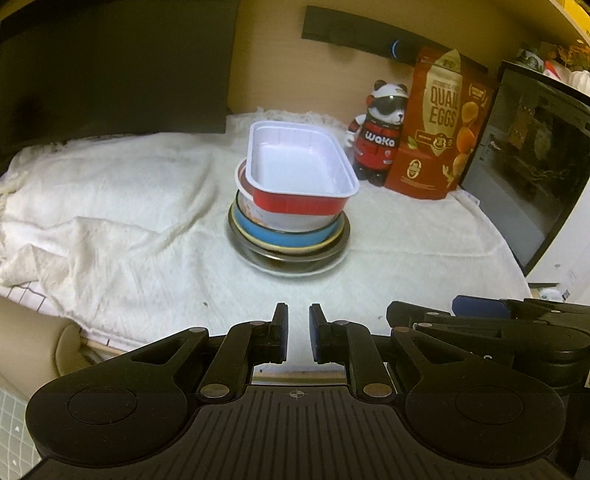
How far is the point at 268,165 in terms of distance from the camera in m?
0.35

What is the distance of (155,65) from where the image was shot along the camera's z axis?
41.8 centimetres

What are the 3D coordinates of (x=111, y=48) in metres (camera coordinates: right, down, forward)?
(-0.382, -0.403, 0.367)

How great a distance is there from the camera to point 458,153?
0.57m

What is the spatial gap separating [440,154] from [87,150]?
809mm

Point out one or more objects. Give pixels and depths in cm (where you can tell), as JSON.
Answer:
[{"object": "red foil tray", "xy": [298, 174], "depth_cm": 34.6}, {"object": "black glass-fronted appliance", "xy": [534, 166]}]

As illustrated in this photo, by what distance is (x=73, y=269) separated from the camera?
0.999 feet

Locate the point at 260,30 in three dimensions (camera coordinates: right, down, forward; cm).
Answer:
(-8.0, -48.9, 49.6)

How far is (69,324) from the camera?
0.23 m

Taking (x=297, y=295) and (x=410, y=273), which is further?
(x=410, y=273)

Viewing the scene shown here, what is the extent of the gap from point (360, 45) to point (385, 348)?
2.156 feet

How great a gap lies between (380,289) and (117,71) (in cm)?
66.0

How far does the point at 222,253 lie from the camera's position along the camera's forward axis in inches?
15.74

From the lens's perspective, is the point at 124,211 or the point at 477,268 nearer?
the point at 124,211

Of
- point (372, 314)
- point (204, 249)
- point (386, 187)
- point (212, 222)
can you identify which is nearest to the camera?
point (372, 314)

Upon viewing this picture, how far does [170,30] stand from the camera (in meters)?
0.38

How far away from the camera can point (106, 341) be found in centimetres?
26.3

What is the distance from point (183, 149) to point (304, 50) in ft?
1.18
